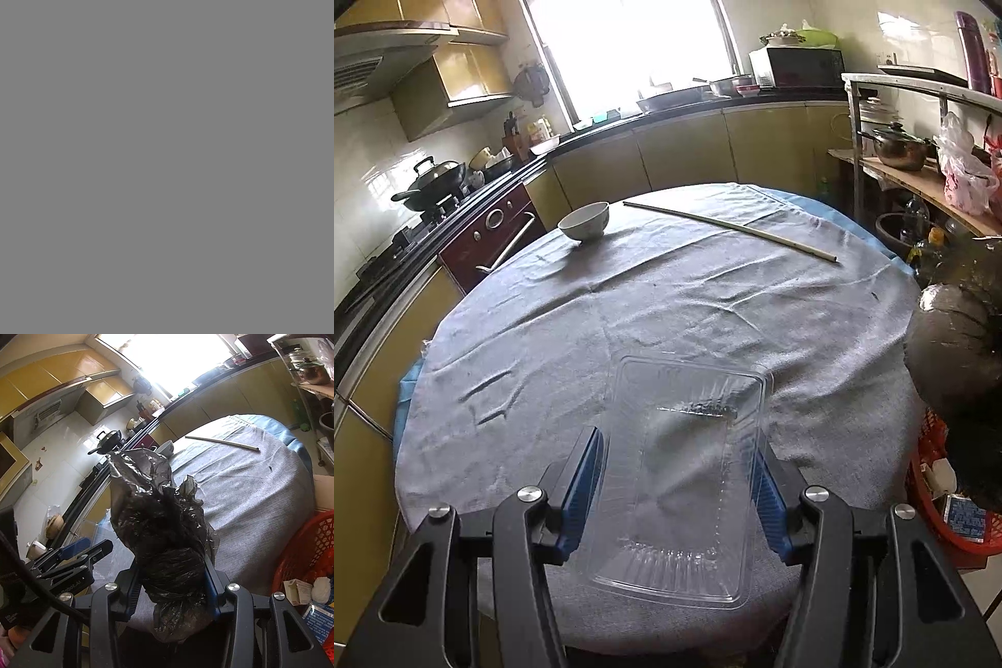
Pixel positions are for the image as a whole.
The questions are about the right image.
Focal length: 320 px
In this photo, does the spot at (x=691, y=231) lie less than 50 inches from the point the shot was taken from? yep
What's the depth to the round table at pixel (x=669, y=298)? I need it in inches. 16.1
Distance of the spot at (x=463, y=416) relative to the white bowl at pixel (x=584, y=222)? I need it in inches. 16.4
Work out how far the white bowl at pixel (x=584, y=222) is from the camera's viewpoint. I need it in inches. 22.9
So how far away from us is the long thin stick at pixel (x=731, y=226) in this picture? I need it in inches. 20.1
